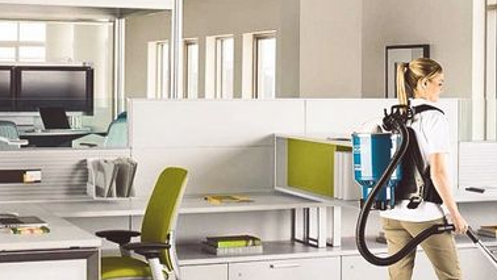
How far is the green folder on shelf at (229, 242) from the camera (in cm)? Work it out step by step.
Edge pixels: (204, 242), (261, 240)
True span: about 30.4 cm
Span in pixels = sqrt((261 - 204)^2 + (242 - 240)^2) = 57 px
Focal length: about 1160 px
Distance from the camera = focal length * true span / span in pixels = 1160 * 30.4 / 57 = 618.7 cm
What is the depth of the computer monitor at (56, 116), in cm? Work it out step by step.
Edge pixels: (40, 117), (69, 117)
True span: about 15.4 cm
Span in pixels = 69 - 40 = 29 px
Distance from the camera = focal length * true span / span in pixels = 1160 * 15.4 / 29 = 616.0 cm
